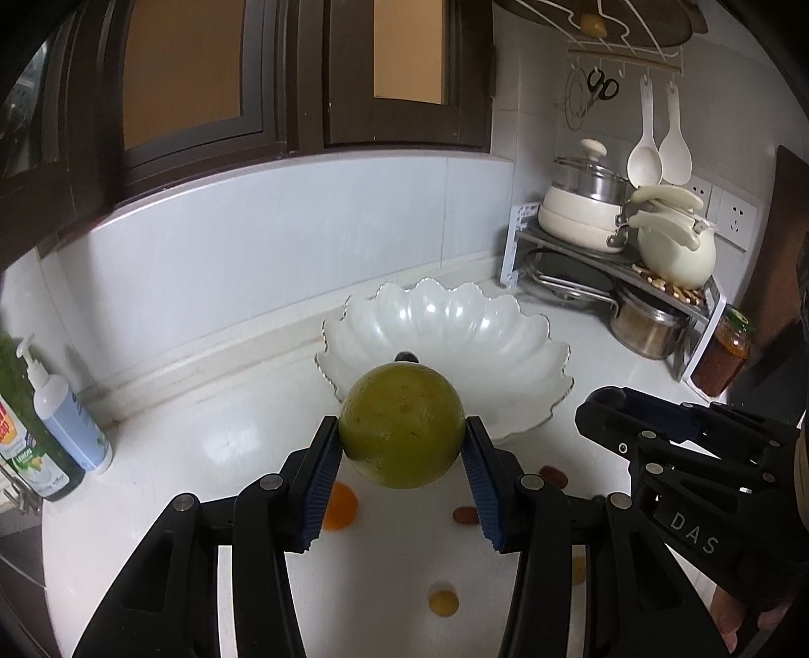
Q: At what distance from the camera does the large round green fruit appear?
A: I'd say 97 mm.
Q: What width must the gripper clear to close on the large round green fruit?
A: Something like 45 mm.
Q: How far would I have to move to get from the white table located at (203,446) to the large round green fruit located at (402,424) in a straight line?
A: That's roughly 310 mm.
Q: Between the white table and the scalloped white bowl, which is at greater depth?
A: The scalloped white bowl is further.
